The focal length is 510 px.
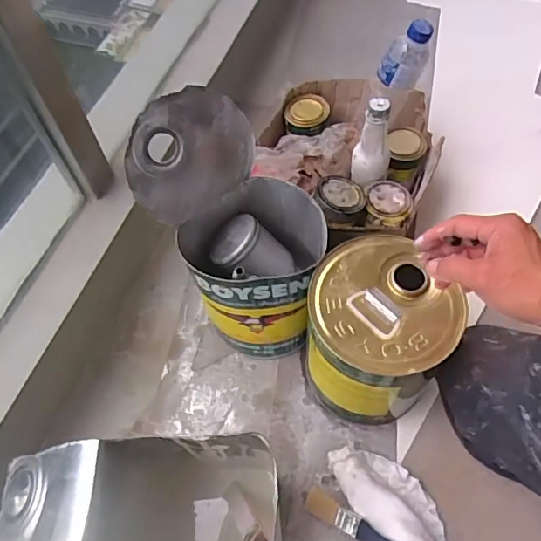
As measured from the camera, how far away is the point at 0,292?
64.6cm

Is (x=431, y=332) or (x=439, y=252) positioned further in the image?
(x=431, y=332)

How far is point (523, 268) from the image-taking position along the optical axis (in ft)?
1.263

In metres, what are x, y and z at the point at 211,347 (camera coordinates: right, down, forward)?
(-0.085, 0.111, 0.737)

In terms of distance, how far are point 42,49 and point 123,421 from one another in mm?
465

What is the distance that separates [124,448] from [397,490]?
351 mm

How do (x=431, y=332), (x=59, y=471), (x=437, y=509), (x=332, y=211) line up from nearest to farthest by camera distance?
(x=59, y=471) < (x=431, y=332) < (x=437, y=509) < (x=332, y=211)

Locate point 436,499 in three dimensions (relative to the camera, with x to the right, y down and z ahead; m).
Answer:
(0.198, 0.273, 0.610)

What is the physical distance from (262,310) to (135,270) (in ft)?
0.950

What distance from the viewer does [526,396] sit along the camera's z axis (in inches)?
19.89

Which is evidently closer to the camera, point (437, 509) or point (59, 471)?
point (59, 471)

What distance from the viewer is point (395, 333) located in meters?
0.518

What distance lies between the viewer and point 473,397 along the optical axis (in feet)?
1.850

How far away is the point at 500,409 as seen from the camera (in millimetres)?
531

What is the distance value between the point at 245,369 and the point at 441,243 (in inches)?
14.02

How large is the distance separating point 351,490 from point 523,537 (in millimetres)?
198

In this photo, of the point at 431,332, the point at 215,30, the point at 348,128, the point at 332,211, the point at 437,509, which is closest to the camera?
the point at 431,332

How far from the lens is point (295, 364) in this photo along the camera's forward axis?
0.710 meters

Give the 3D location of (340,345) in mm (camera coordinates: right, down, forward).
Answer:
(71, 76, 516)

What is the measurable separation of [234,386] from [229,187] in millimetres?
275

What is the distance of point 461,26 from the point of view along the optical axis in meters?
1.122

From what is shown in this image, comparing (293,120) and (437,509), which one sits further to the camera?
(293,120)

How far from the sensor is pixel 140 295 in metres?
0.790
